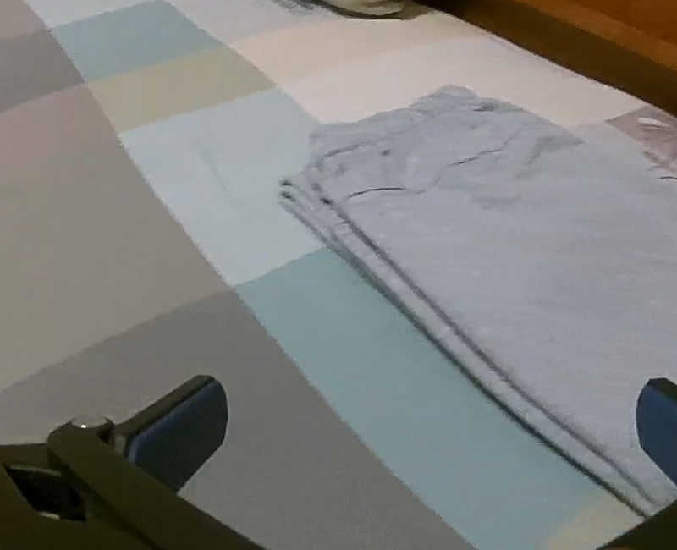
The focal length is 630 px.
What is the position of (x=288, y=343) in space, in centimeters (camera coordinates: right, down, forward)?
(-2.7, 3.7, 33.7)

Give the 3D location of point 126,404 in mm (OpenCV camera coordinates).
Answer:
(-108, 65, 302)

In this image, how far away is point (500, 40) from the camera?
0.715 meters

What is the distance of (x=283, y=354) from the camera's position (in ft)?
1.086

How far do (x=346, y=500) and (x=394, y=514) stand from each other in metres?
0.022

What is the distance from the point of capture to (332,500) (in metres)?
0.263

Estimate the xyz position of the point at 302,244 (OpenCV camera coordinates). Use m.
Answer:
(-0.023, -0.020, 0.404)

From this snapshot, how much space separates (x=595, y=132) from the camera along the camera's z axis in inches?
21.09

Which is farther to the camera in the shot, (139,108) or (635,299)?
(139,108)

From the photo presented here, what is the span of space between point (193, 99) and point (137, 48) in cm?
16.6

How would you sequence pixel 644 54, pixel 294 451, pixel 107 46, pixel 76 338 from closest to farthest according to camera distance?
pixel 294 451 → pixel 76 338 → pixel 644 54 → pixel 107 46

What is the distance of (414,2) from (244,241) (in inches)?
22.38

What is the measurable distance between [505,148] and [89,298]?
307mm

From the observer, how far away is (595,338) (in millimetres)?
312

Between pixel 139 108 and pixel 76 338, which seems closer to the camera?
pixel 76 338

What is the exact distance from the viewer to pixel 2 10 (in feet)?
2.658

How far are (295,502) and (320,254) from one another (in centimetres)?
17.5

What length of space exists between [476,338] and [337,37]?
1.619ft

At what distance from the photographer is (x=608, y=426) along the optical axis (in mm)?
267

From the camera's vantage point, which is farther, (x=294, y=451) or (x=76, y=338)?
(x=76, y=338)

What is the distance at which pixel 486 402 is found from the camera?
303 mm

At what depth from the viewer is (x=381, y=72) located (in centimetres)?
61.8

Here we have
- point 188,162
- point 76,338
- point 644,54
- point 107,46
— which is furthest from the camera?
point 107,46
